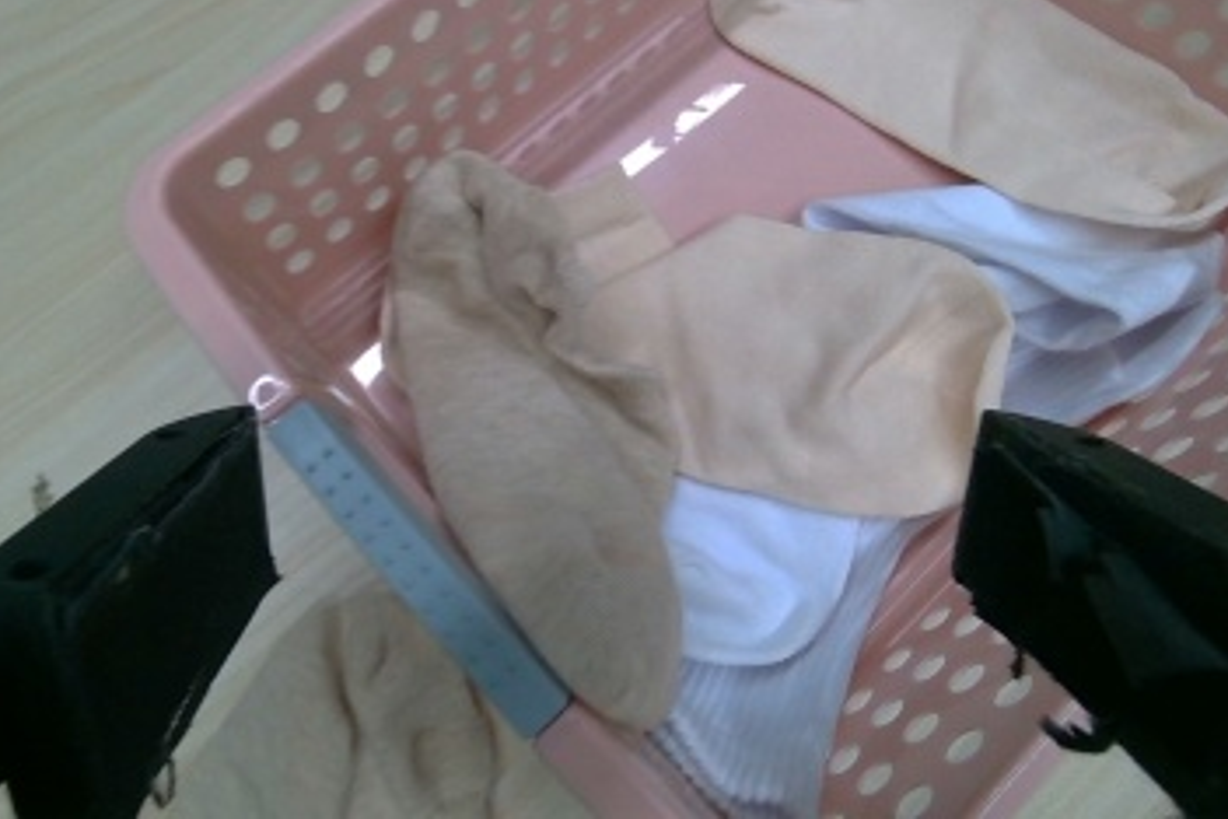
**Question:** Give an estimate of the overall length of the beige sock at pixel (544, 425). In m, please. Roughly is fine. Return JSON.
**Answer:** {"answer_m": 0.15}

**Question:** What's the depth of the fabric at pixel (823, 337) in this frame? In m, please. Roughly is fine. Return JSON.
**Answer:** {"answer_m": 0.21}

